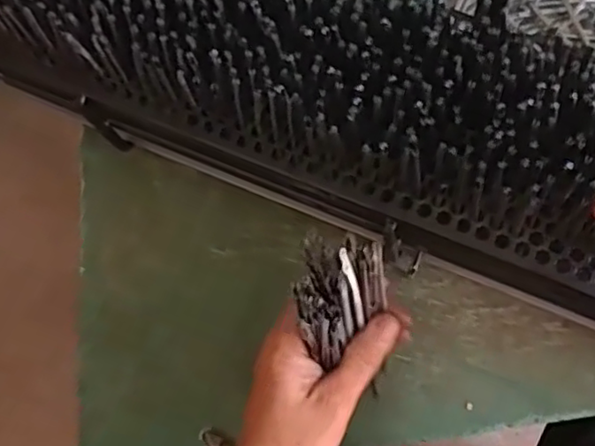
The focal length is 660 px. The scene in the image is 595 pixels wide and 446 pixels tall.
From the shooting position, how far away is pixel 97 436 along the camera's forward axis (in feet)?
1.477

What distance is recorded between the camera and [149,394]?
460 millimetres

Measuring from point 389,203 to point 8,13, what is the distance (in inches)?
10.28

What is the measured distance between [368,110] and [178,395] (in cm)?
24.3

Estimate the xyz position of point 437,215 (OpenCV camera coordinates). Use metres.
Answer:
(0.081, -0.004, 0.365)

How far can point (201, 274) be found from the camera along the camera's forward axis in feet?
1.551

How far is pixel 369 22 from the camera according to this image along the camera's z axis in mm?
364

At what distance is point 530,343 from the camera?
41.5 cm

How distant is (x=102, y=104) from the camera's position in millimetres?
442

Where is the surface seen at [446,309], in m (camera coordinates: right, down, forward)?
(0.101, 0.058, 0.432)

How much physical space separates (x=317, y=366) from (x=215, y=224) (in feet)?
0.523

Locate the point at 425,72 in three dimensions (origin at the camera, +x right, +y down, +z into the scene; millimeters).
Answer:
(71, -82, 349)

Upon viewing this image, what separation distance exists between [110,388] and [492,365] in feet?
0.818

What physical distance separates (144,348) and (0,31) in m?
0.225

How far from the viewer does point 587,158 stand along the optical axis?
0.316 metres

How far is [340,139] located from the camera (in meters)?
0.355

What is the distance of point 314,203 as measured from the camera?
419mm

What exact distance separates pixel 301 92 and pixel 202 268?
6.54 inches
